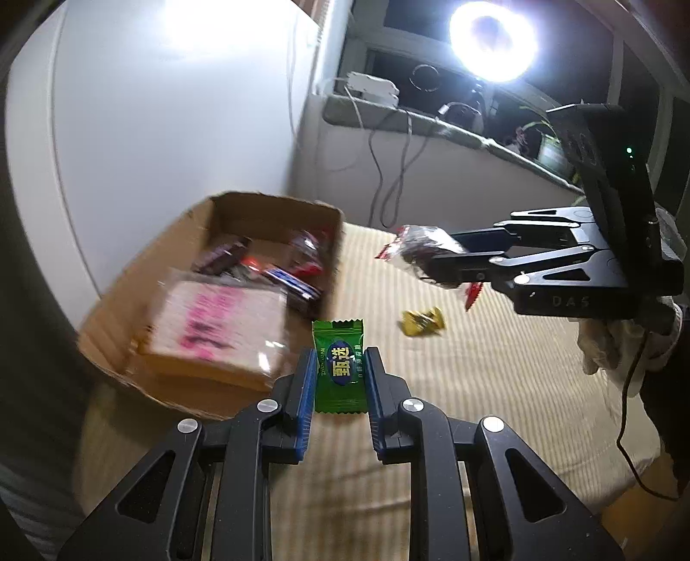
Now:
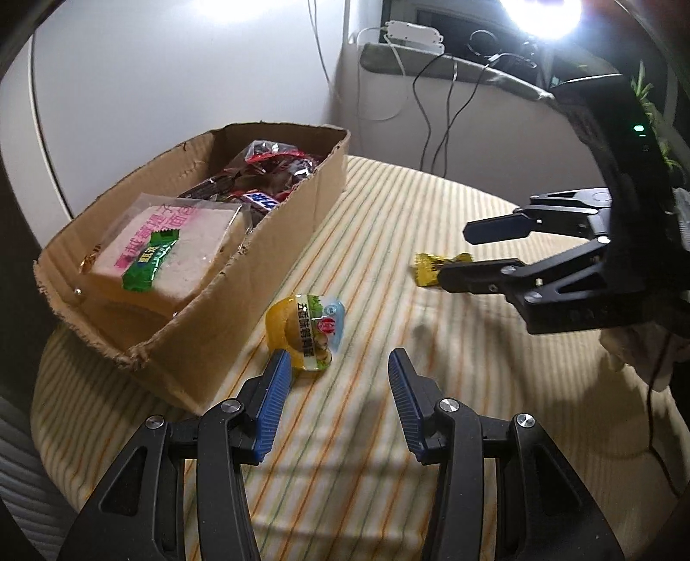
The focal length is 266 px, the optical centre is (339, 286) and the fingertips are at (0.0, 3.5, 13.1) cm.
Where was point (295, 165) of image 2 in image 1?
[303, 244]
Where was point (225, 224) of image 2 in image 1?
[270, 305]
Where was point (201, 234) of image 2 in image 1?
[254, 315]
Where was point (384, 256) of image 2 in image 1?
[377, 316]
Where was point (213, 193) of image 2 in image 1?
[232, 264]
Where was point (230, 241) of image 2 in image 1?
[282, 321]
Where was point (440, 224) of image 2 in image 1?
[412, 282]
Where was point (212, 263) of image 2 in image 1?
[277, 342]
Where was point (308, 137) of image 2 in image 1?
[306, 213]
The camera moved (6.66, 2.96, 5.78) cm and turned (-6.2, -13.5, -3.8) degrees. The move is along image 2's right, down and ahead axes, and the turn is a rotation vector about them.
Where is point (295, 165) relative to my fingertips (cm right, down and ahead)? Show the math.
Same point in image 1: (303, 244)
Lens distortion: small
Corrected for the turn = (303, 244) rotated by (6.2, 13.5, 3.8) degrees = (370, 214)
Disparity in x = 370 − 295 = 75 px
Pixels from centre = 370 − 339 = 31 px
Depth = (focal length × move right − pixels from centre × move ahead) / disparity = (266 × 6.66 − 31 × 5.78) / 75 = (1771.56 − 179.18) / 75 = 1592.38 / 75 = 21.2 cm
Right of the camera ≈ -3.8 cm
Down from the camera ≈ -10.5 cm
Offset = (right, down, depth) − fingertips = (-3.8, -10.5, 21.2) − (0.0, 3.5, 13.1) = (-3.8, -14.0, 8.1) cm
If I closed now, would that point be between the fingertips? no
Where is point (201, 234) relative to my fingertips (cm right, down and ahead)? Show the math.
Same point in image 1: (254, 315)
Lens distortion: too large to triangulate
Depth ≈ 14.3 cm
Right of the camera ≈ -8.4 cm
Down from the camera ≈ -3.1 cm
Offset = (right, down, depth) − fingertips = (-8.4, -3.1, 14.3) − (0.0, 3.5, 13.1) = (-8.4, -6.6, 1.2) cm
If I closed now, would that point be between the fingertips? no
